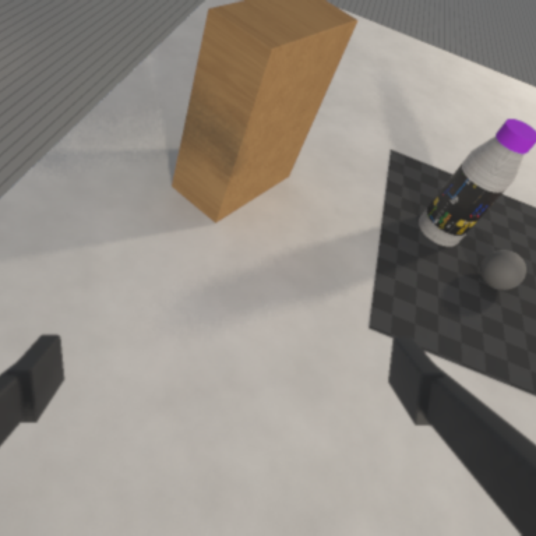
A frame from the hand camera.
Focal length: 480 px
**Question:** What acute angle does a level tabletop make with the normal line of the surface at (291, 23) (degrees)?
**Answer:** 90 deg

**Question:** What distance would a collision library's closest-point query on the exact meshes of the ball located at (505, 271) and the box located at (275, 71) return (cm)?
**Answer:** 20cm

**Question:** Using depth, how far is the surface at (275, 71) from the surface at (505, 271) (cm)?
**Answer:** 27cm

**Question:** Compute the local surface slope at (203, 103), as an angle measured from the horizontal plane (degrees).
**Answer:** 90 deg

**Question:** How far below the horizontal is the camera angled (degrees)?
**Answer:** 47 deg

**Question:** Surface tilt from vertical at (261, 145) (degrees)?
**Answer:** 0 deg

